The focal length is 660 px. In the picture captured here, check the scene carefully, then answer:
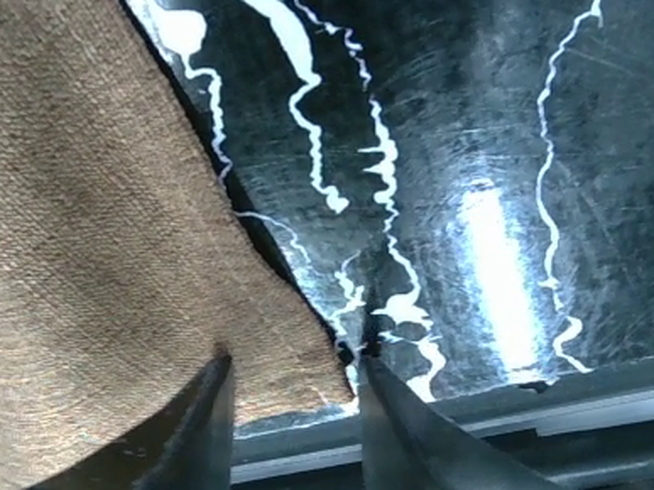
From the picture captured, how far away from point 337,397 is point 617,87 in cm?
9.0

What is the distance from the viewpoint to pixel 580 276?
13.0 cm

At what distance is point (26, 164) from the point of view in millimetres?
111

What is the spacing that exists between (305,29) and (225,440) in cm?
7.9

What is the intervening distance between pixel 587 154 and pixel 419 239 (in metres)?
0.031

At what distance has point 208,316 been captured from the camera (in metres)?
0.137

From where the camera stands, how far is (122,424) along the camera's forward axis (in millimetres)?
163

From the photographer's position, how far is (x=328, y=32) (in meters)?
0.097

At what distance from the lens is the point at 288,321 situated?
0.138 m

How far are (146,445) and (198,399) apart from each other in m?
0.021

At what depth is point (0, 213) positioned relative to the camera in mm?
118

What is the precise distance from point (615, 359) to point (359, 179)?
0.076 metres

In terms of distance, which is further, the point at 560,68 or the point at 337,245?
the point at 337,245

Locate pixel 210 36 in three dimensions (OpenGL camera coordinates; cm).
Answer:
(-1.7, 3.0, -9.7)

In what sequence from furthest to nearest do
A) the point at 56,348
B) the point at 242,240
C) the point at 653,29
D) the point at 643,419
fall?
the point at 643,419 > the point at 56,348 > the point at 242,240 > the point at 653,29

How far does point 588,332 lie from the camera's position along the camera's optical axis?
0.141 meters

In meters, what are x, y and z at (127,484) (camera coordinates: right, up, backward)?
(-0.024, -0.028, -0.076)

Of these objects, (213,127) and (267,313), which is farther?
(267,313)

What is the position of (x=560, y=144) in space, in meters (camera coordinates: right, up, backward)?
(0.038, 0.016, -0.110)

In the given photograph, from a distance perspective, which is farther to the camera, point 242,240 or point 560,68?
point 242,240

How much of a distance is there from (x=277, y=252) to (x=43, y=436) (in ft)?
0.302

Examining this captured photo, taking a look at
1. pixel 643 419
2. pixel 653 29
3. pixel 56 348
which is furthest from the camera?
pixel 643 419

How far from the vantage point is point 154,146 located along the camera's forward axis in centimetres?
10.9
